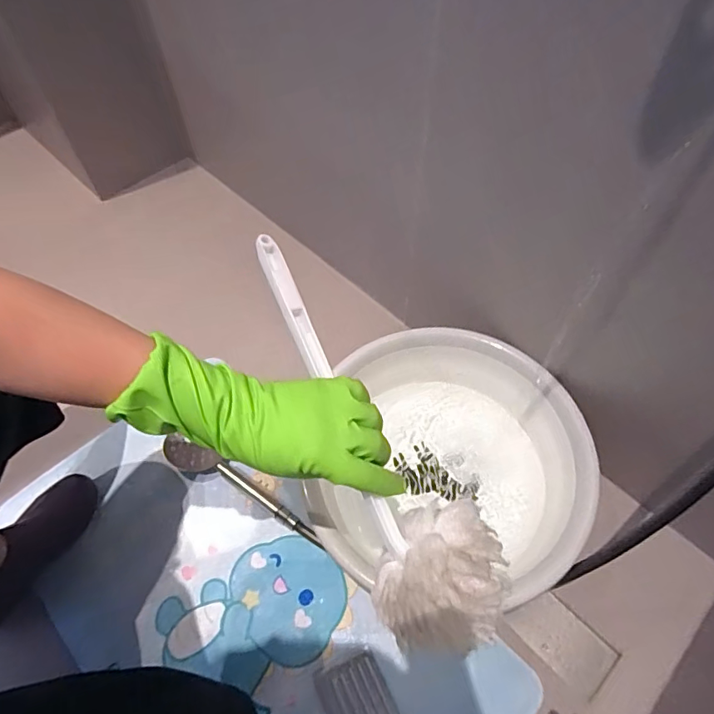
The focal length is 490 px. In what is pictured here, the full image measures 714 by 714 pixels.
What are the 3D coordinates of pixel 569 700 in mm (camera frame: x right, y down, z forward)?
(270, 436, 628)

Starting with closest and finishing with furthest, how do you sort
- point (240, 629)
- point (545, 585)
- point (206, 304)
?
1. point (545, 585)
2. point (240, 629)
3. point (206, 304)

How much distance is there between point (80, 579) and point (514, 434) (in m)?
0.642

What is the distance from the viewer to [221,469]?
2.450 feet

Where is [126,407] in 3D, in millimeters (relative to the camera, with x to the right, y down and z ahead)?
(-160, 35, 343)

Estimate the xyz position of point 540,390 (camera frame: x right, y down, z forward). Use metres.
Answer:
(0.257, 0.047, 0.691)

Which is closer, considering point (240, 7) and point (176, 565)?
point (176, 565)

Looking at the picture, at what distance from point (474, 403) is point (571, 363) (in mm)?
171

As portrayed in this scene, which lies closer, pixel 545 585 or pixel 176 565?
pixel 545 585

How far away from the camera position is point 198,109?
4.867 ft

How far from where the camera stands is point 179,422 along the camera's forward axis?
359 mm

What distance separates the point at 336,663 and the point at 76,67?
4.891ft

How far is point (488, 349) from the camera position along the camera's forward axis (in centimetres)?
72.1

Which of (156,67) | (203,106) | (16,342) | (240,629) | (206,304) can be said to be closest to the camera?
(16,342)

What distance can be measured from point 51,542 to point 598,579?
2.476 ft

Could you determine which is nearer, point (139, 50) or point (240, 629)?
point (240, 629)

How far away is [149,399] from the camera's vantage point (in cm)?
34.7

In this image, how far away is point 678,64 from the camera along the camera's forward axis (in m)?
0.375

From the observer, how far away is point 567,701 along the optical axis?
0.628m

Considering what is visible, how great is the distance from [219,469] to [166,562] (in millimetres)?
142

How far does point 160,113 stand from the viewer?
1488 millimetres

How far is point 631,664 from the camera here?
63.7 cm

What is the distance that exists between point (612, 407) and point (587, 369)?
0.210 ft
